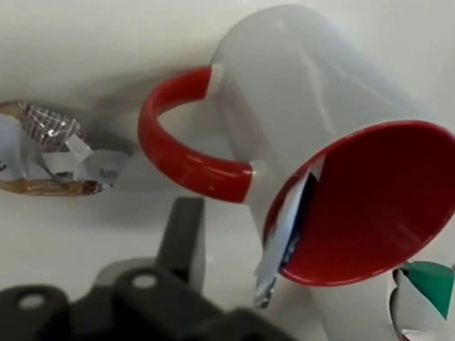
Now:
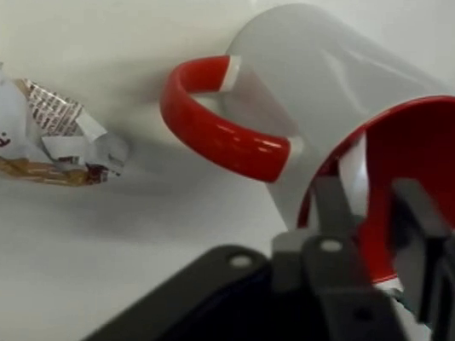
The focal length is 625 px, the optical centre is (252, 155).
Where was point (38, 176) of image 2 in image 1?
[38, 191]
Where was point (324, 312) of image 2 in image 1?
on the gripper
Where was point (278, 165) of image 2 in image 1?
[242, 190]
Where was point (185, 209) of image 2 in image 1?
hidden
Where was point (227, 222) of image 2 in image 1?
[233, 207]
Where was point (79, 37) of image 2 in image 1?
[67, 58]
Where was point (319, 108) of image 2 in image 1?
[282, 132]
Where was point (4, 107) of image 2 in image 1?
out of view
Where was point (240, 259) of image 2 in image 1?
on the gripper
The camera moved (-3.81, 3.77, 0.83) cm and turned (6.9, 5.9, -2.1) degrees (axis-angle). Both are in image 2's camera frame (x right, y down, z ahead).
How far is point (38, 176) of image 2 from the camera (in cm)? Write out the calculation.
Same point in image 1: (38, 191)
Lens distortion: small
Corrected for the turn = (38, 191) rotated by (-6.9, -5.9, 2.1) degrees = (-43, 261)
Parallax in y = 261 - 176 = 85 px
Pixels from centre = 261 - 155 = 106 px
Depth = (focal length * move down - pixels from centre * move ahead) / parallax = (625 * 3.77 - 106 * 0.83) / 85 = (2356.25 - 87.98) / 85 = 2268.27 / 85 = 26.7 cm
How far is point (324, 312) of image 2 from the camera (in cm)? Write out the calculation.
Same point in image 1: it moves with the camera, so can't triangulate
Depth by eye ~ 9.8 cm
